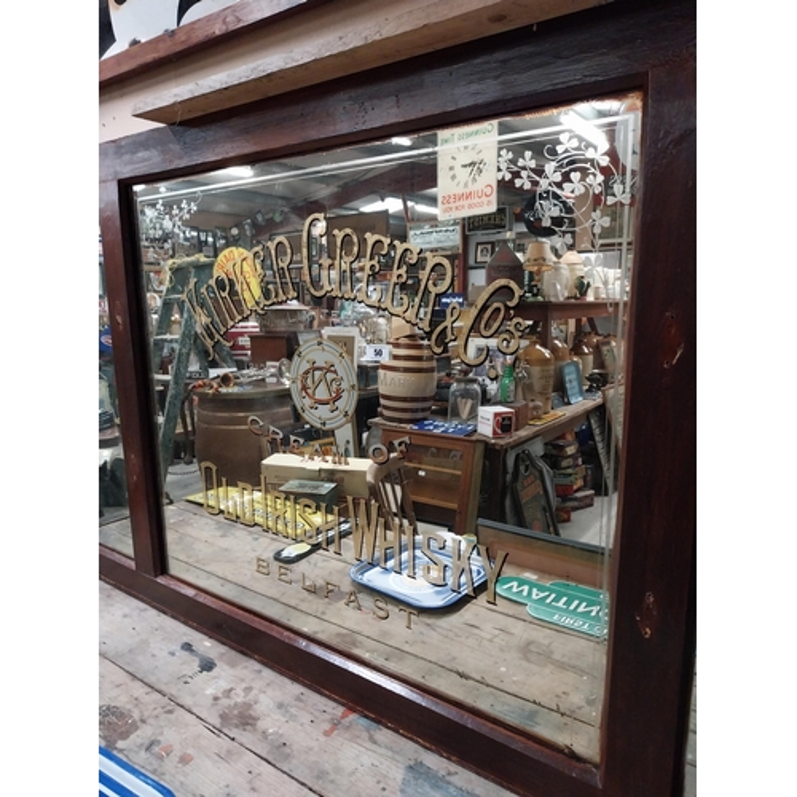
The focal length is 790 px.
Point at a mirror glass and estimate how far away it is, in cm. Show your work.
Position in the image: (408, 397)
Edges: (365, 144), (461, 703)
Size in pixels = sqrt((461 - 365)^2 + (703 - 144)^2) = 567 px
Actual size: about 72.0 cm
Distance from the camera = focal length * actual size / size in pixels = 790 * 72.0 / 567 = 100.3 cm
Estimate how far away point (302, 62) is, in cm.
86.1
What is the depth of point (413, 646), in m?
1.02
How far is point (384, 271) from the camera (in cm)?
97.2
